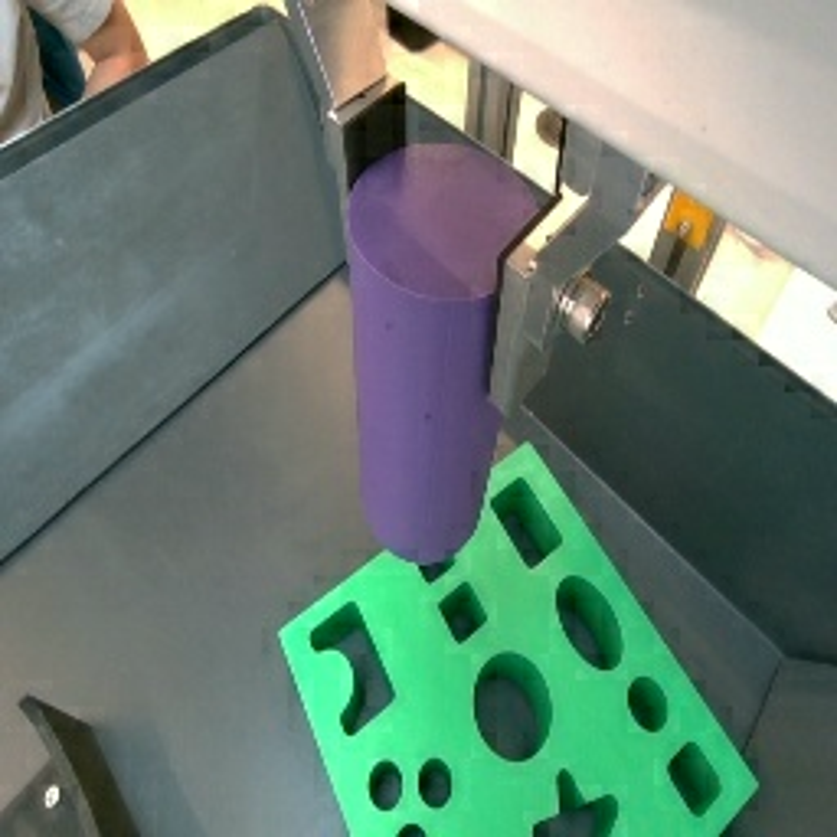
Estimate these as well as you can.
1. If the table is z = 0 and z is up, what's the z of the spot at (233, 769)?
0.0 cm.
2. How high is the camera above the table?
41.2 cm.
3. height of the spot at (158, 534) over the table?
0.0 cm.
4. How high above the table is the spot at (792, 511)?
9.3 cm.
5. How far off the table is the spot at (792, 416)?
14.0 cm.
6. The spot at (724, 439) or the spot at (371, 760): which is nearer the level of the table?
The spot at (371, 760).
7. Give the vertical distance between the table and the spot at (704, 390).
12.1 cm.
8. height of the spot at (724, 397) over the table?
12.5 cm.
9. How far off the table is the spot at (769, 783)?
2.1 cm.
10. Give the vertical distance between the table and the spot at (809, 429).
13.9 cm.
